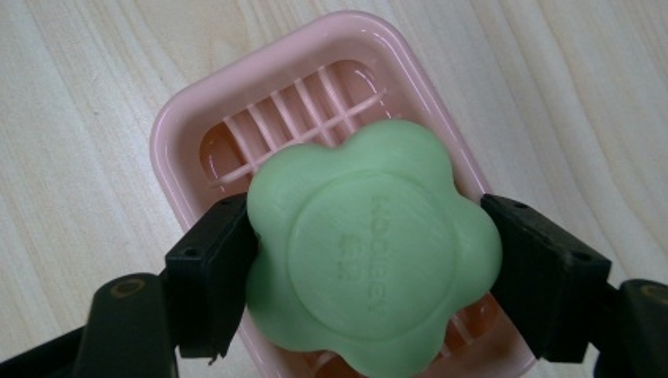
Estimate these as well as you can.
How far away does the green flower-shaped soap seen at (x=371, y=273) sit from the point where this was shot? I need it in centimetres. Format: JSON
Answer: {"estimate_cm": 6.7}
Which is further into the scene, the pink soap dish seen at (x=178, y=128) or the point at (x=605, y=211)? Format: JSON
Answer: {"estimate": "point at (x=605, y=211)"}
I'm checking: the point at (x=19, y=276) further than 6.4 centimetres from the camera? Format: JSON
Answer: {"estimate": true}
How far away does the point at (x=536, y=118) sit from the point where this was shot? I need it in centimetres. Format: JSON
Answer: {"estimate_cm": 13.2}
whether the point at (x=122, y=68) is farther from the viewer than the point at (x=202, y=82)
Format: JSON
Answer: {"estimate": true}
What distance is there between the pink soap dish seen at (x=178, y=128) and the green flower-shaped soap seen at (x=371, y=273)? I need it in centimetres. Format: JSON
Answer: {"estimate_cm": 7.1}
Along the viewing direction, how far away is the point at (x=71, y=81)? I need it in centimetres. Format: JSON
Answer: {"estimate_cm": 13.4}
